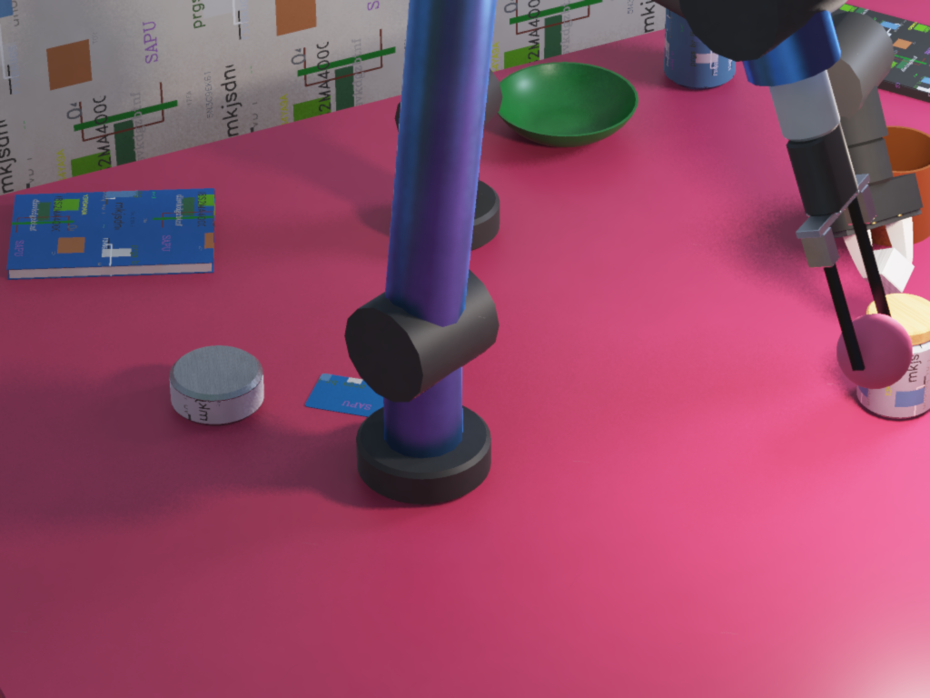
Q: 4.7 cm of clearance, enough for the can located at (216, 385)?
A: no
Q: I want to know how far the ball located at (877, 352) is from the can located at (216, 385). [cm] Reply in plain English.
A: Roughly 74 cm in a straight line.
